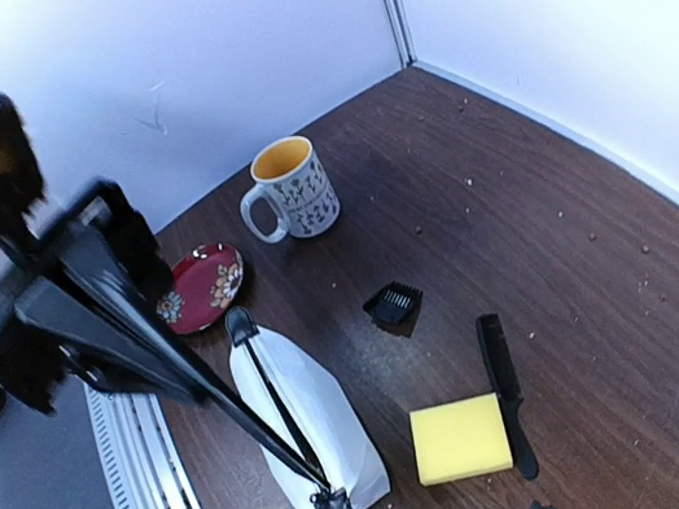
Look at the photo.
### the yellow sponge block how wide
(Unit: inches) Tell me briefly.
I'd estimate 3.3 inches.

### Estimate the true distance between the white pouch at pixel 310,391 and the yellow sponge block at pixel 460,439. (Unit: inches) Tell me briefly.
They're about 5.6 inches apart.

